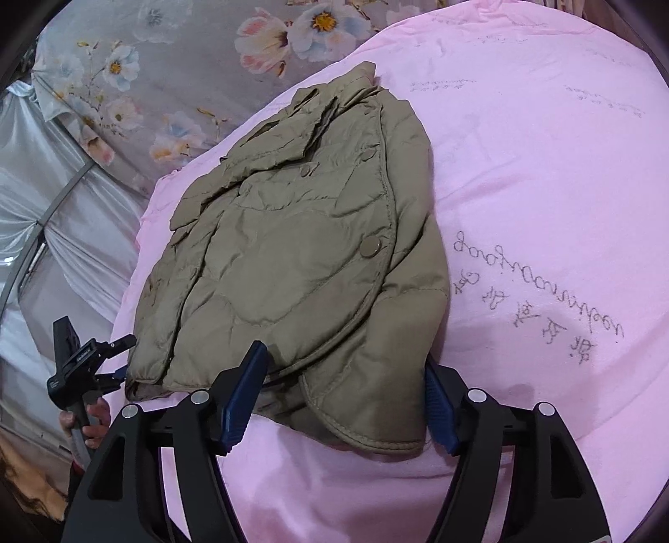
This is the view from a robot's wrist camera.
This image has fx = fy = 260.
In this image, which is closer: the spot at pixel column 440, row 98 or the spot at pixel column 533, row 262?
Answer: The spot at pixel column 533, row 262 is closer.
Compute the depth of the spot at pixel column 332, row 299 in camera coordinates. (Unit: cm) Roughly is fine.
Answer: It's about 13 cm away.
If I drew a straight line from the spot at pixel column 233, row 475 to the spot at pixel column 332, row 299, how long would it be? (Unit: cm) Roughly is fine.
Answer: Looks like 14 cm.
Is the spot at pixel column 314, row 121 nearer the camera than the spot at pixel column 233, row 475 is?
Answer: no
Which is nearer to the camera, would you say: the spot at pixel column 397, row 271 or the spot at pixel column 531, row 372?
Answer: The spot at pixel column 531, row 372 is closer.
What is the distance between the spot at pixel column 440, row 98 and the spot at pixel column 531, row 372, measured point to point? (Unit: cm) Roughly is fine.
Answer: Best guess: 27 cm.
